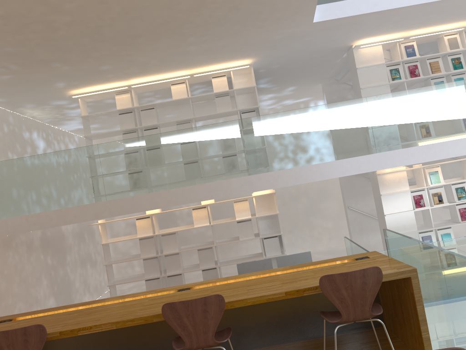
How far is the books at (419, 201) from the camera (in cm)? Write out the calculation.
Edges: (417, 194), (420, 207)
Physical size ≈ 21.1 cm
Apparent size = sqrt((420 - 417)^2 + (207 - 194)^2) = 13 px
Focal length ≈ 400 px
Distance from the camera = focal length * physical size / apparent size = 400 * 21.1 / 13 = 649.2 cm
